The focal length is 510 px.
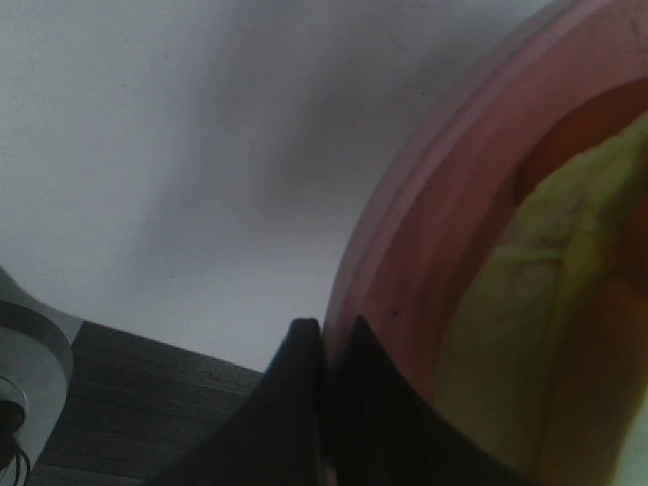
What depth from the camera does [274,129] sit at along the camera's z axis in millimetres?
215

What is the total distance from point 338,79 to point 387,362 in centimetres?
15.1

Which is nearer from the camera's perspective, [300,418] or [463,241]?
[300,418]

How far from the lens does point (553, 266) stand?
0.13 meters

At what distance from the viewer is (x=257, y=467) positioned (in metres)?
0.06

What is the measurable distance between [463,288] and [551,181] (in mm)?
33

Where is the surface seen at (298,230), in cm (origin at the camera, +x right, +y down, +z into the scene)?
(-1.2, 0.3, 23.3)

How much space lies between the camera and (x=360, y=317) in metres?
0.11

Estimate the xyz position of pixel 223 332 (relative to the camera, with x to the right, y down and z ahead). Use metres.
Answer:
(-0.047, 0.051, 0.239)

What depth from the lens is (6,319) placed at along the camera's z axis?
442mm

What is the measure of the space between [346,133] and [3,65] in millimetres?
132

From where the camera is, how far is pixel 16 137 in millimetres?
190

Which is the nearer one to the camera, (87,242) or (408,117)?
(87,242)

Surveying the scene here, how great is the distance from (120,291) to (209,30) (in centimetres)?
11.4

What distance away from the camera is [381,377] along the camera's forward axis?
8.8cm

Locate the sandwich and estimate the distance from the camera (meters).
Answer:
[547,294], 0.128 meters

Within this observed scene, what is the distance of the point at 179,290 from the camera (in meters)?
0.23
